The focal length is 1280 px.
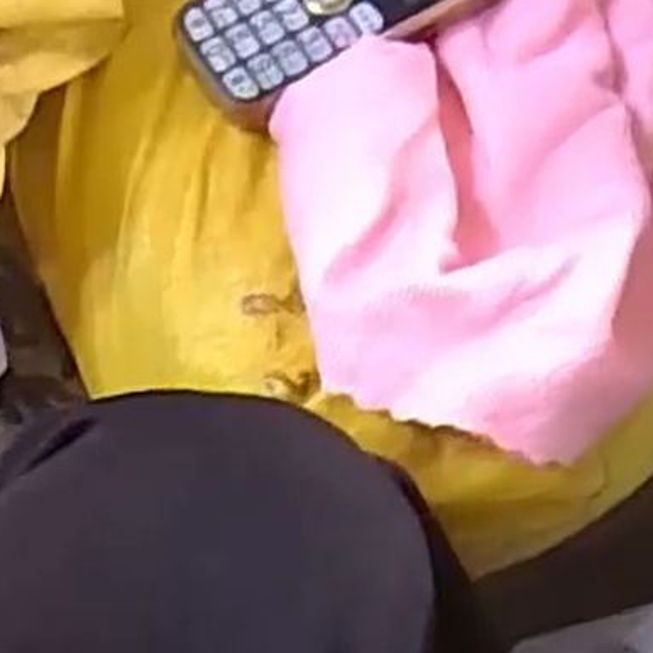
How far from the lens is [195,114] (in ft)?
1.537

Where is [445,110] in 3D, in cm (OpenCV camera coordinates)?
(4.4, -7.9, 47.1)

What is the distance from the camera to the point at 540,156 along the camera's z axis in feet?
1.516

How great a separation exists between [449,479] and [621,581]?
15.9 centimetres

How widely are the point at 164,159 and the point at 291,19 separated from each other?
0.231 feet

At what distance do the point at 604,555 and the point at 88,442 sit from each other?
0.924 feet

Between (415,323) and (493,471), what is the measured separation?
60 mm

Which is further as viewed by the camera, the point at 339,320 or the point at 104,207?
the point at 104,207

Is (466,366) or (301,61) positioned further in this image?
(301,61)

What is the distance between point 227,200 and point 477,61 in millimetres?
110

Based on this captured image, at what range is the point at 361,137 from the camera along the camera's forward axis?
455mm

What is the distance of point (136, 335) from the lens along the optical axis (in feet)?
1.538

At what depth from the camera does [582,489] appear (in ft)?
1.498

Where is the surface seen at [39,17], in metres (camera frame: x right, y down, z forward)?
(-0.107, -0.115, 0.465)

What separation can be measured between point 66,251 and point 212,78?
0.105m

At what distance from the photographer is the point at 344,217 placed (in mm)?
446

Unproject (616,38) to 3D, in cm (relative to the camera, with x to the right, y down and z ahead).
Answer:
(11.1, -11.1, 49.5)

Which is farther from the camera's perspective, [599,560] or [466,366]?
[599,560]

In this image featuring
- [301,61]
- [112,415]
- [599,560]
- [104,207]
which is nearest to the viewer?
[112,415]

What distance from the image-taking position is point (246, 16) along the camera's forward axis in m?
0.469

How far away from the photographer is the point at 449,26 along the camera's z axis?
48.1 centimetres

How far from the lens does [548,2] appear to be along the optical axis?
483mm

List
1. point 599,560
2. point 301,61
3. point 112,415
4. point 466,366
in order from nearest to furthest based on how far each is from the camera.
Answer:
point 112,415, point 466,366, point 301,61, point 599,560
